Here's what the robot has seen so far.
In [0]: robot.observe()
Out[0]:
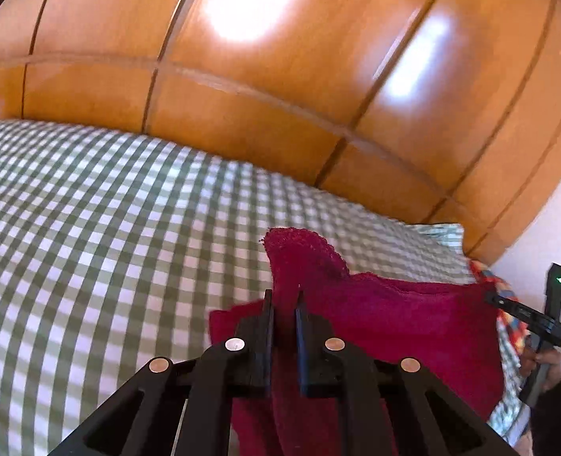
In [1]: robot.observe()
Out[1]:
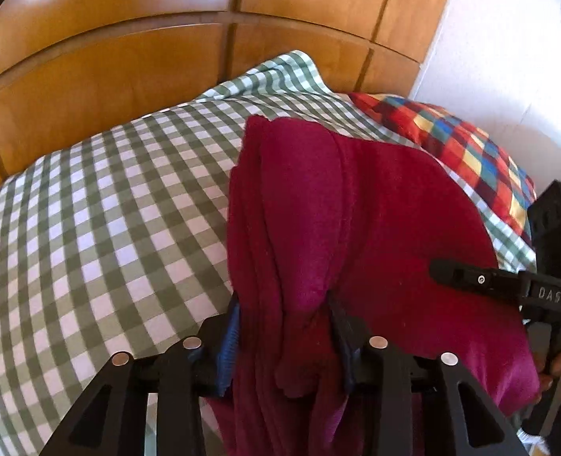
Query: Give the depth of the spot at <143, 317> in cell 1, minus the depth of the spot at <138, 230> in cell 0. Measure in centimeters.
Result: -11.9
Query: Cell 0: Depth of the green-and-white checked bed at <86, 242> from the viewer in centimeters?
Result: 19.5
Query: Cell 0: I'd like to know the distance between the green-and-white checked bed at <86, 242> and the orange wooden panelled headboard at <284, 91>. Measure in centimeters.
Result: 40.3
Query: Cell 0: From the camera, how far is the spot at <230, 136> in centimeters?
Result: 45.1
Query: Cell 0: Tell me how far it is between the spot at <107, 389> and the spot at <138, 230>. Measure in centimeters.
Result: 17.0
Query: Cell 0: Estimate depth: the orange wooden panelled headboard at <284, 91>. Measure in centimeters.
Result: 41.3
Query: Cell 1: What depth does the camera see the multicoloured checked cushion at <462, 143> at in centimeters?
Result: 33.3
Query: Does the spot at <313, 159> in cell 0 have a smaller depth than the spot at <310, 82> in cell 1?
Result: No
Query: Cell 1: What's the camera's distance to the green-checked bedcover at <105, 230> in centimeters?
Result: 15.1
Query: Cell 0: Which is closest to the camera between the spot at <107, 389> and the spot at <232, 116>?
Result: spot at <107, 389>
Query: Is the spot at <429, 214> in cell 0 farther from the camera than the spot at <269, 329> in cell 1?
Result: Yes
